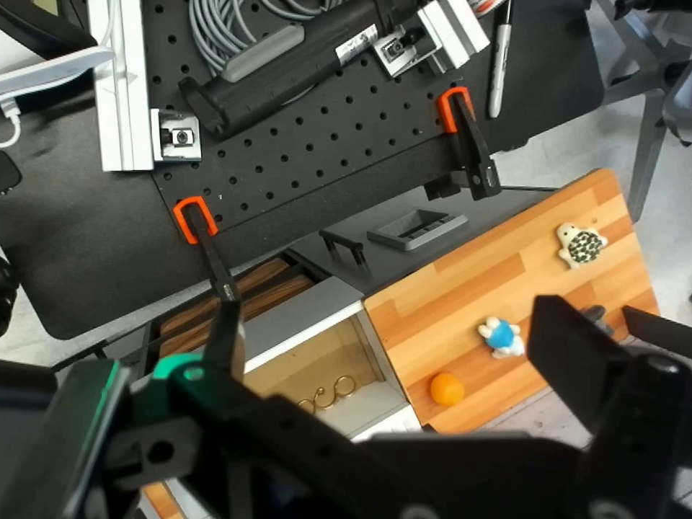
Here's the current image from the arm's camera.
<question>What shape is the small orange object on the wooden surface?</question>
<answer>The orange object is round, like a ball.</answer>
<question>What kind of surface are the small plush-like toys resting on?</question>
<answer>They are resting on a light brown wooden surface made of joined strips.</answer>
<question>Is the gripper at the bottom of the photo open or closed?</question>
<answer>The gripper is open, with a wide gap between its jaws.</answer>
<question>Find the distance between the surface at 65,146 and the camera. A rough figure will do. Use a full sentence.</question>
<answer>Relative to the camera, the surface at 65,146 sits at a depth of 429 millimetres.</answer>
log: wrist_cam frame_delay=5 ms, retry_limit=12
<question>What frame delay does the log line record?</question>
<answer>The log line records a frame delay of 5 ms.</answer>
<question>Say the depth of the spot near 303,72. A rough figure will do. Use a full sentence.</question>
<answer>The distance from the camera to the spot near 303,72 is 442 millimetres.</answer>
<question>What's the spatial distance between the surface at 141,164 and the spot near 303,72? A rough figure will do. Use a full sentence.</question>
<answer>The Euclidean distance from the surface at 141,164 to the spot near 303,72 measures 156 millimetres.</answer>
